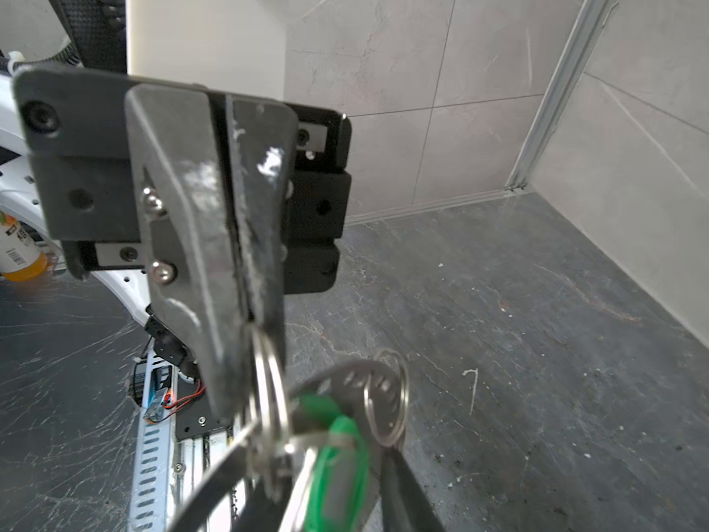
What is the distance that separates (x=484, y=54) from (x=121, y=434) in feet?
2.70

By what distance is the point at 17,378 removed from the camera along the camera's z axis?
440mm

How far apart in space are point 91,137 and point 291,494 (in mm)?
100

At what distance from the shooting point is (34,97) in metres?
0.08

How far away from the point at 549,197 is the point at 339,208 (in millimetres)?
830

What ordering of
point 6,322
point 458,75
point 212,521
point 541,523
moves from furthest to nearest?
point 458,75 → point 6,322 → point 541,523 → point 212,521

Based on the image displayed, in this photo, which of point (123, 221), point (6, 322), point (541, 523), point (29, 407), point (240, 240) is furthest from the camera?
point (6, 322)

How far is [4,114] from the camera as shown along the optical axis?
0.796 feet

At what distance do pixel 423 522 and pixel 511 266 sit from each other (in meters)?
0.65

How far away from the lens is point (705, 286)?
0.56 metres

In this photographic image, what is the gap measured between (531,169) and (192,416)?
34.52 inches

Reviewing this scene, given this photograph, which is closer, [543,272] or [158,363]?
[158,363]

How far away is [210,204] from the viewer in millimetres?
67

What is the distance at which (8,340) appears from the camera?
476mm

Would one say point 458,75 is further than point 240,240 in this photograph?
Yes

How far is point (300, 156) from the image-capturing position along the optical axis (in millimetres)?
128

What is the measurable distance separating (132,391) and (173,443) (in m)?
0.10

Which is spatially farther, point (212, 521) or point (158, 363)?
point (158, 363)

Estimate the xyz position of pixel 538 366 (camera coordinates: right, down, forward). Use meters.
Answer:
(0.272, 0.141, 0.508)

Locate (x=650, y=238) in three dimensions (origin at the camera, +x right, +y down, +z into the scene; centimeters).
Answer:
(53.1, -4.5, 63.0)

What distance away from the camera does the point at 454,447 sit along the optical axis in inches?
16.73

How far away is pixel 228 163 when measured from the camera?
0.267ft

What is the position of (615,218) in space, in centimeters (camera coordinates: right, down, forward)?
(50.8, -8.6, 68.1)
